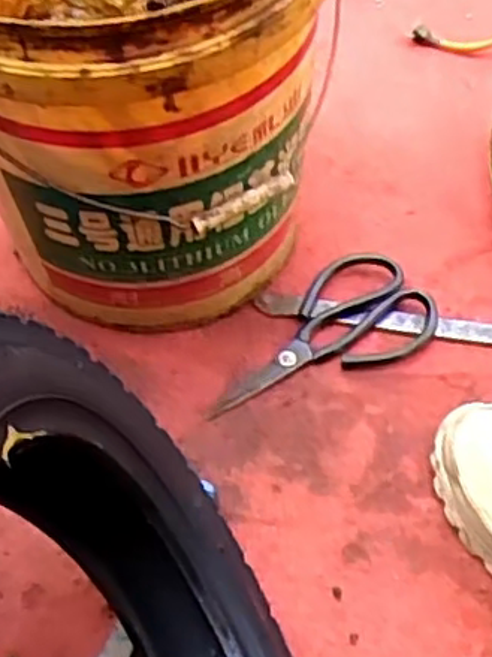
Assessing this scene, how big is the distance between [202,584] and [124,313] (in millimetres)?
272

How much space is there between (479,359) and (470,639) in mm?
221

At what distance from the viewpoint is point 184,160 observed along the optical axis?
579mm

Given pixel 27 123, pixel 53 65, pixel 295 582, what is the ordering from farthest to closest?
pixel 295 582, pixel 27 123, pixel 53 65

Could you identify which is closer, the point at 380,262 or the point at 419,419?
the point at 419,419

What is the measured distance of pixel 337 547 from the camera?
2.117 feet

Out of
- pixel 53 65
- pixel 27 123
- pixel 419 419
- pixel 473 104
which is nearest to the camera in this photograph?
pixel 53 65

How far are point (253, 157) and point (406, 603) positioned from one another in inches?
12.67

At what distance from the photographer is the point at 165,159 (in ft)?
1.875

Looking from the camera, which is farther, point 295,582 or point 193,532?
point 295,582

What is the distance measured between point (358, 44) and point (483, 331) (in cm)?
36.3

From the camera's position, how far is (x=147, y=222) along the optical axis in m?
0.621

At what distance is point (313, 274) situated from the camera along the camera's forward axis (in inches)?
30.68

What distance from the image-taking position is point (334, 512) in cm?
65.8

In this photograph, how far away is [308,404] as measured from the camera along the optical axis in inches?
27.96

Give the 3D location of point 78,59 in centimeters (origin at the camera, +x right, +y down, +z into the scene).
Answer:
(-9.1, -14.7, 48.8)

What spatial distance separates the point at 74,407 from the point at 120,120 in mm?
184

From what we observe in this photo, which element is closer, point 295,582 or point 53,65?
point 53,65

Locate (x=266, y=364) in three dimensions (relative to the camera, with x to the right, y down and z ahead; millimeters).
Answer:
(17, 29, 728)

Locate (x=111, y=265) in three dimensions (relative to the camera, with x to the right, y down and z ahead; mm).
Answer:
(-99, -46, 667)

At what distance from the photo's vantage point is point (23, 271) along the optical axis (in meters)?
0.798

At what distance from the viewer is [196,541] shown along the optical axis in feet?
1.734

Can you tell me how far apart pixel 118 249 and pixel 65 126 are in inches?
5.03
